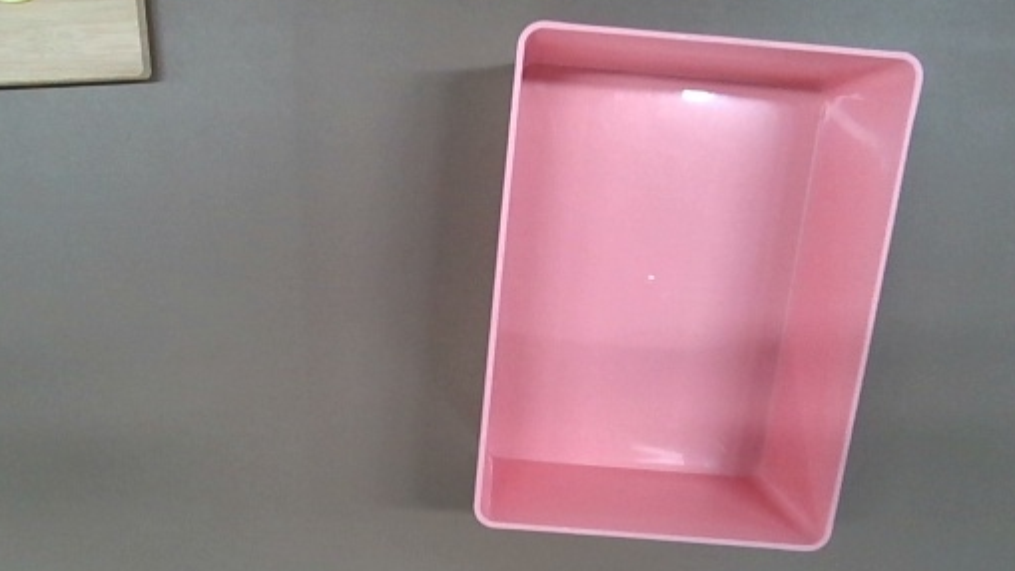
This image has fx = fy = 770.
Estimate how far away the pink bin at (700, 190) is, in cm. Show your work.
True span ≈ 25.3 cm
Edge pixels: (498, 270), (877, 307)
Span in pixels = √((877 - 498)² + (307 - 270)²) = 381 px
Distance = focal length · true span / span in pixels = 770 · 25.3 / 381 = 51.1 cm
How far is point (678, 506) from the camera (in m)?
0.56
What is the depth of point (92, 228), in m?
0.58
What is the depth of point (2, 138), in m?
0.56
